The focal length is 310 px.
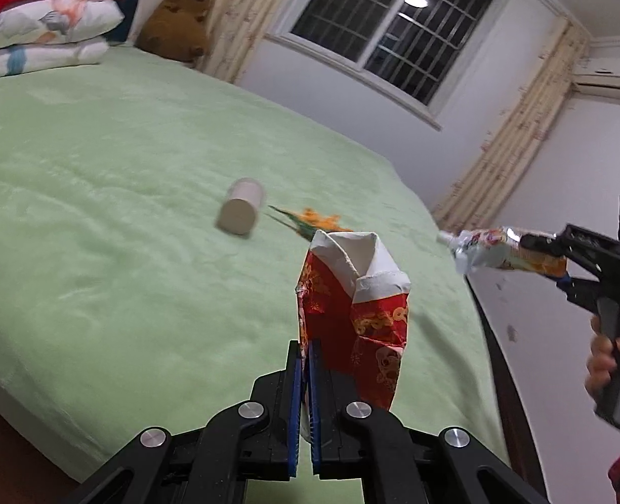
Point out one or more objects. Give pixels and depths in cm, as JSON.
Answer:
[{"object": "brown plush toy", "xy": [173, 23], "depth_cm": 162.4}, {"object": "small orange toy", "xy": [315, 220], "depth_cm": 44.7}, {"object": "green bed", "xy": [77, 230], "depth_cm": 23.2}, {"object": "paper cup", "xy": [241, 207], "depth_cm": 35.1}, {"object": "red-and-white paper wrapper", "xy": [355, 311], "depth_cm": 11.3}]

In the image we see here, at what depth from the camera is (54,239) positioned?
210 millimetres

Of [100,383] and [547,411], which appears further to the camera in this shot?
[547,411]

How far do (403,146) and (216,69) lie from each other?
5.088ft

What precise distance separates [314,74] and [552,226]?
2.00 metres

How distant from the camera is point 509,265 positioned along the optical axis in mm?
302

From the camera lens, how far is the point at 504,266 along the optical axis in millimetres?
306

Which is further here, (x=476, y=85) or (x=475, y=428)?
(x=476, y=85)

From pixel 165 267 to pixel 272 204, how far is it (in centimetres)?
25.3

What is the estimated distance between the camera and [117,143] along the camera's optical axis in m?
0.42

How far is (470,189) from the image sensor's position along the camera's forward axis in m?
2.16

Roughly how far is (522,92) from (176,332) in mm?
2677

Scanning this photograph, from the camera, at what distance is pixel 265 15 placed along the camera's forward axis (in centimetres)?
181.3

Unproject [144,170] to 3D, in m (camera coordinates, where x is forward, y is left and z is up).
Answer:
(0.384, 0.231, 0.119)

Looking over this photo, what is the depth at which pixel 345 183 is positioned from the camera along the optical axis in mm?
814

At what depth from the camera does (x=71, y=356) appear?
155 millimetres

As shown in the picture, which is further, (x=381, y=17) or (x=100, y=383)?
(x=381, y=17)

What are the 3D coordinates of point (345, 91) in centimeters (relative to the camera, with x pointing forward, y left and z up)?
(213.6, -27.3, 121.9)
